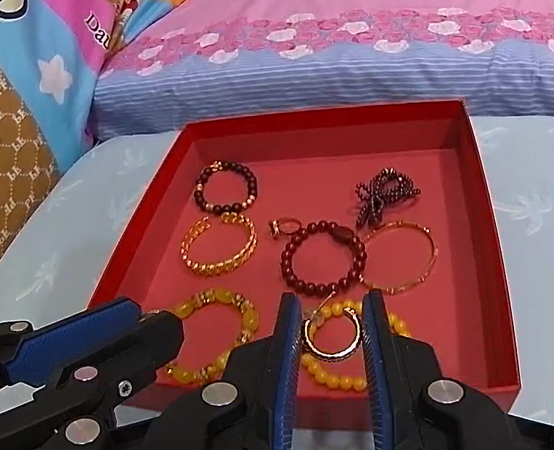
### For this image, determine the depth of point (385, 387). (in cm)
around 8.4 cm

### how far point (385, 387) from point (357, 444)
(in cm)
around 15.6 cm

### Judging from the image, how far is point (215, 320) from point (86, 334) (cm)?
around 15.2 cm

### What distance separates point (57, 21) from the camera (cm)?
around 49.4 cm

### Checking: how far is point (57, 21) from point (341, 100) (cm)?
around 38.4 cm

